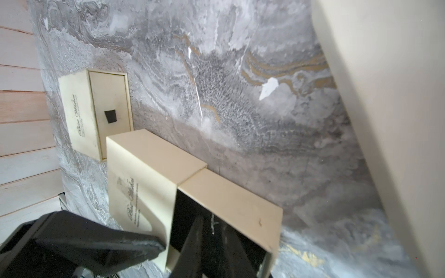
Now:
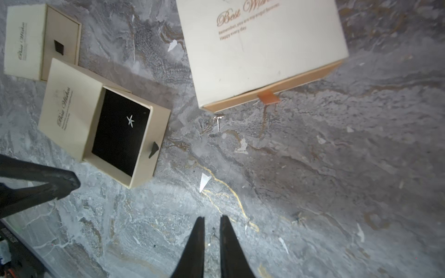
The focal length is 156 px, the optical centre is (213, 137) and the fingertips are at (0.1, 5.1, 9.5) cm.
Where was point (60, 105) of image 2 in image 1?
[126, 195]
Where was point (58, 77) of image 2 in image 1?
[118, 165]
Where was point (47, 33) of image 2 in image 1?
[95, 105]
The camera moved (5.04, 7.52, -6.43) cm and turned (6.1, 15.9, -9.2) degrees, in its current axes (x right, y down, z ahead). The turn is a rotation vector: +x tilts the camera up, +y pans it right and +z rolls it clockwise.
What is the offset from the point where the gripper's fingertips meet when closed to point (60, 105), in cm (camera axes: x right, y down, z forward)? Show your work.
In image 1: (126, 195)
Lens distortion: small
With the camera's turn undone = (126, 195) rotated by (-6.1, -15.9, 9.2) degrees = (36, 209)
Parallax in y = 209 - 105 = 104 px
Pixels from centre = 209 - 137 = 72 px
Depth = (focal length × move down - pixels from centre × move ahead) / parallax = (156 × 7.52 - 72 × (-6.43)) / 104 = (1173.12 - (-462.96)) / 104 = 1636.08 / 104 = 15.7 cm
Right of the camera ≈ -15.5 cm
Down from the camera ≈ -3.0 cm
Offset = (right, down, depth) - fingertips = (-15.5, -3.0, 15.7) - (0.1, 5.1, 9.5) = (-15.6, -8.1, 6.2) cm
Would closing now pinch that exact spot? no
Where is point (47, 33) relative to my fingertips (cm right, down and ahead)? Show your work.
In image 1: (95, 105)
Lens distortion: small, but non-square pixels can throw off triangulation
Depth ≈ 17.4 cm
Right of the camera ≈ -18.7 cm
Down from the camera ≈ -10.8 cm
Offset = (right, down, depth) - fingertips = (-18.7, -10.8, 17.4) - (0.1, 5.1, 9.5) = (-18.8, -15.9, 7.9) cm
Would closing now pinch that exact spot? no
